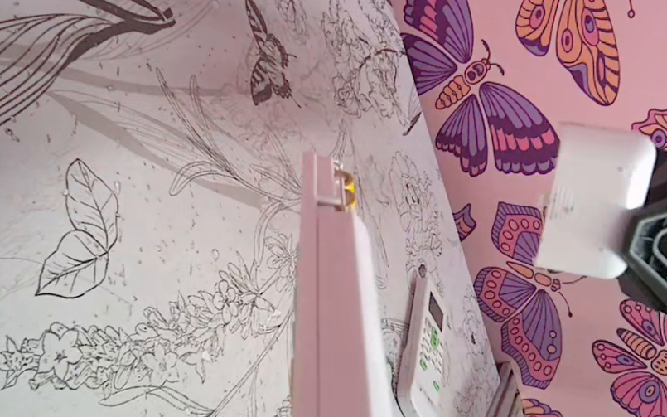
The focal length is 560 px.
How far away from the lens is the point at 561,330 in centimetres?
78.1

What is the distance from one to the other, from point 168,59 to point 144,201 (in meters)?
0.093

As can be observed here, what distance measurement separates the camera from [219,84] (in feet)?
1.267

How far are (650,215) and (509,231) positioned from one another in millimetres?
606

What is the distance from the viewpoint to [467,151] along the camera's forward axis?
0.807m

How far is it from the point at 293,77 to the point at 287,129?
56 millimetres

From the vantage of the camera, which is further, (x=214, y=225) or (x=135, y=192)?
(x=214, y=225)

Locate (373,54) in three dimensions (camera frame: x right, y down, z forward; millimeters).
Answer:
(46, -163, 655)

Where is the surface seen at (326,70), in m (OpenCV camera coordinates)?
(-0.006, -0.120, 0.539)

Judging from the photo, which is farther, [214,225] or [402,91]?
[402,91]

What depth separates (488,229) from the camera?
810 mm

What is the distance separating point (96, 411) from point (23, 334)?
4.4 cm

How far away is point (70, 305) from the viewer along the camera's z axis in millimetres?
246

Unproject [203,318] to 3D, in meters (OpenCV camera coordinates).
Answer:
(-0.072, 0.058, 0.312)

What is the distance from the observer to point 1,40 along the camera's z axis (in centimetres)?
25.7

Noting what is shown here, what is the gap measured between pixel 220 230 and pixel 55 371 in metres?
0.132

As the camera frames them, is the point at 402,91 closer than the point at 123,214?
No

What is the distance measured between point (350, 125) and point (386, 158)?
0.079 metres

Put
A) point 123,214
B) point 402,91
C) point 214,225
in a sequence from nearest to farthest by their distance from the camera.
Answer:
1. point 123,214
2. point 214,225
3. point 402,91

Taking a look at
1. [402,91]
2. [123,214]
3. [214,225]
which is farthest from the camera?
[402,91]

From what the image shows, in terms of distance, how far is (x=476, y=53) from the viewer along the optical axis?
0.784 m

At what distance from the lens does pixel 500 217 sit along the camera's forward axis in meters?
0.797

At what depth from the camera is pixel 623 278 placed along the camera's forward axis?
233mm
